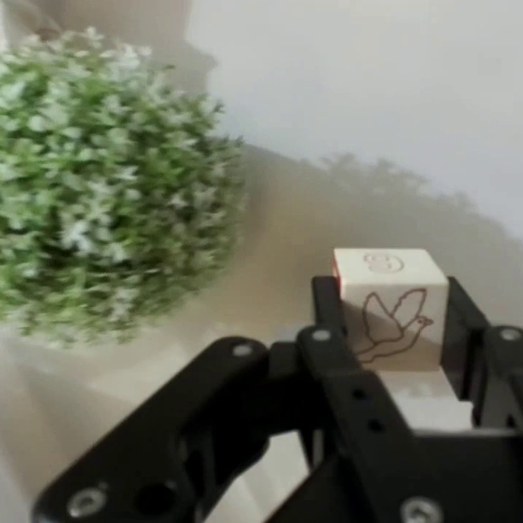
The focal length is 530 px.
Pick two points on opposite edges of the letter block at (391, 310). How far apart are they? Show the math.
Physical size: about 3.9 cm
Edges: (391, 248), (391, 370)
Apparent size = 370 - 248 = 122 px
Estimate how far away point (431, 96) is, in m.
0.289
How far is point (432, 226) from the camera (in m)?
0.301
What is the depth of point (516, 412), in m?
0.094
